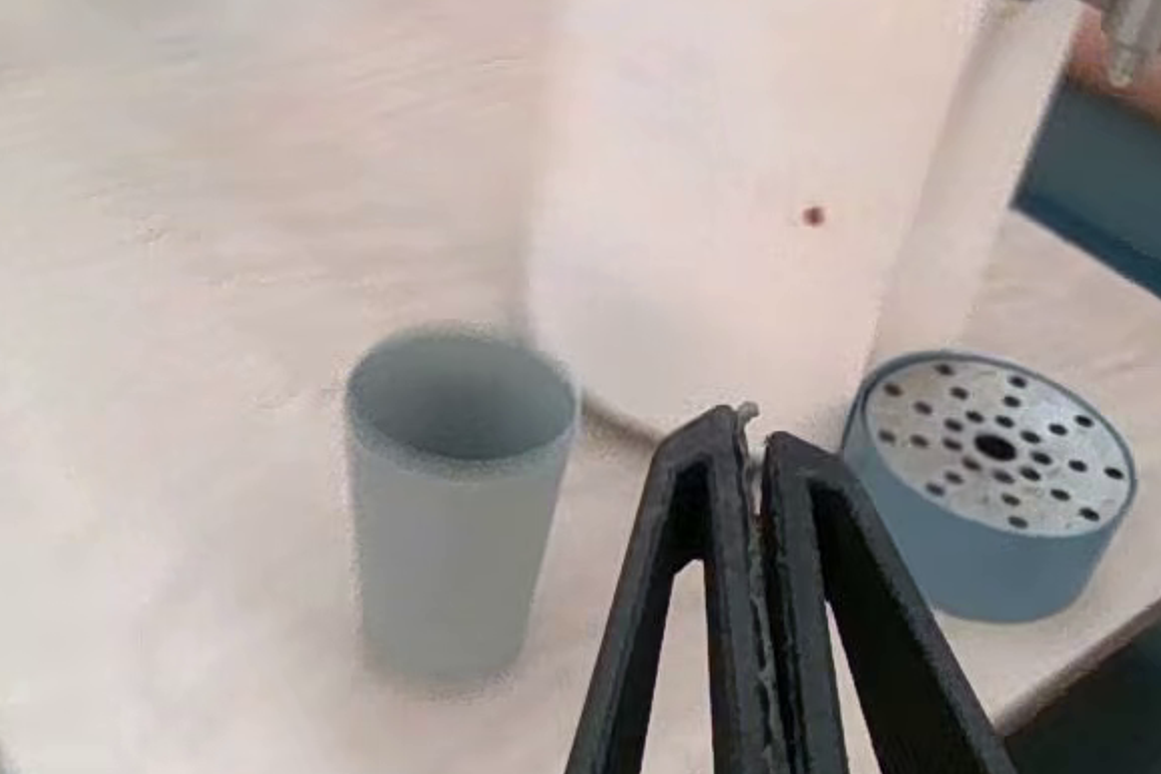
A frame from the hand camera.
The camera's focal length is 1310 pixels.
Question: In the real world, how long is the cup located at x=464, y=402? Use a full sentence.
Answer: Along its longest axis, the cup located at x=464, y=402 measures 12.7 centimetres.

Question: Do you know how wide the cup located at x=464, y=402 is? Use a full sentence.
Answer: In reality, the cup located at x=464, y=402 is 6.5 centimetres wide.

Question: What is the distance between the camera and the cup located at x=464, y=402? Use a full sentence.
Answer: In camera coordinates, the cup located at x=464, y=402 has a depth of 44.7 centimetres.

